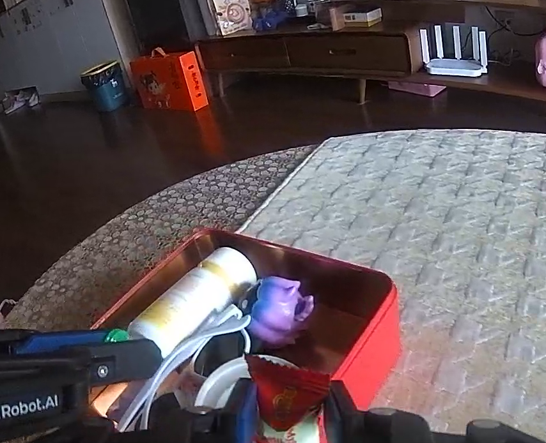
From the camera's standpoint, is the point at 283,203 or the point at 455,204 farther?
the point at 283,203

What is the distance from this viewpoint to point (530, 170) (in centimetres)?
47.5

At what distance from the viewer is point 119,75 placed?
2.780m

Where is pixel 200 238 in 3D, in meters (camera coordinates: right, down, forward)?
(-0.060, 0.014, 0.394)

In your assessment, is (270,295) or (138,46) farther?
(138,46)

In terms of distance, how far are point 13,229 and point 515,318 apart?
204.9 centimetres

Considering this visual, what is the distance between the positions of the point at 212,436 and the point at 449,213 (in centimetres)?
39.9

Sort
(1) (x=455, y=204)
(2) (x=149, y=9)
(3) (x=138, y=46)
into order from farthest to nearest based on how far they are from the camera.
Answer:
(3) (x=138, y=46) → (2) (x=149, y=9) → (1) (x=455, y=204)

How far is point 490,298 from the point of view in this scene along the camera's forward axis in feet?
1.120

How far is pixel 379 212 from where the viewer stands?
0.468 metres

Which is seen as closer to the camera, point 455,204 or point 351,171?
point 455,204

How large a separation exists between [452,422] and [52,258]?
159.8 cm

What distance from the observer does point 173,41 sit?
2.400m

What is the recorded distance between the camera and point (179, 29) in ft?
7.619

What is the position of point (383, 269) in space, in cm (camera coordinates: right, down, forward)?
(9.4, 4.0, 39.9)

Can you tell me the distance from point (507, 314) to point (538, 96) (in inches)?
55.13

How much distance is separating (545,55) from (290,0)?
1231 millimetres

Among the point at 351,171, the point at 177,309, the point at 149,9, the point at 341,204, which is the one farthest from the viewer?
the point at 149,9

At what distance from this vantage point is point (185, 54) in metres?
2.239

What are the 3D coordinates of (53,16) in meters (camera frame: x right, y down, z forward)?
(-1.598, -1.539, 3.007)

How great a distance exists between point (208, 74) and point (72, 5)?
4.208ft

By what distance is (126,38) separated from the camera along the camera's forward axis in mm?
2722

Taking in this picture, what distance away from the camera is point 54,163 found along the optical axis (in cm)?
239.9
